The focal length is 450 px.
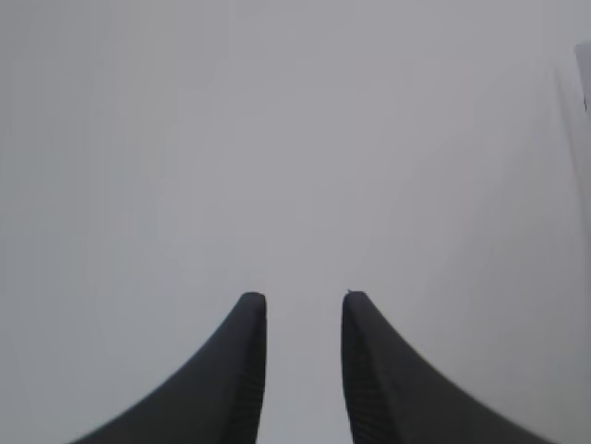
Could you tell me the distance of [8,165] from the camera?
51.6 cm

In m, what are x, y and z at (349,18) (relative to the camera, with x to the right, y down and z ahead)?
(0.055, -0.193, 0.469)

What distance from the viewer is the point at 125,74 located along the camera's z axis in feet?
1.662

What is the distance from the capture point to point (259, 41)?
1.583ft

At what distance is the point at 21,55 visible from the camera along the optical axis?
1.737 feet

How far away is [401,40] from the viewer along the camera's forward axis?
1.509 feet

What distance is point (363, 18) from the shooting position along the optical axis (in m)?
0.466

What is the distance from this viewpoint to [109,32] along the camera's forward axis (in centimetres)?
51.4

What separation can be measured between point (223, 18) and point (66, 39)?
187 mm

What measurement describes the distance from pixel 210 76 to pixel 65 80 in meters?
0.171

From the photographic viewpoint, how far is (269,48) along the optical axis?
48.0cm

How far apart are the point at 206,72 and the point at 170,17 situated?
0.077 meters

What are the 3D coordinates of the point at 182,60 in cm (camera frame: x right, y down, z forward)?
(-12.3, -15.8, 49.5)

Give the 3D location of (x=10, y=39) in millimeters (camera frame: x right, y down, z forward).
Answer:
(-332, -195, 534)

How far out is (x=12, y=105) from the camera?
52.4 cm

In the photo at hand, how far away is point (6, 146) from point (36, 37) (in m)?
0.130
